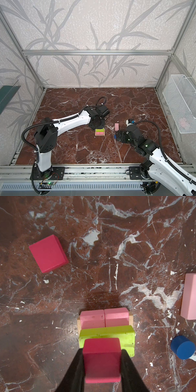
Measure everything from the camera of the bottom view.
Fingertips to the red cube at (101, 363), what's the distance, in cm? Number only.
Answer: 0.9
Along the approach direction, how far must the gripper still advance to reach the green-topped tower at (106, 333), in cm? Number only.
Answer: 2.7
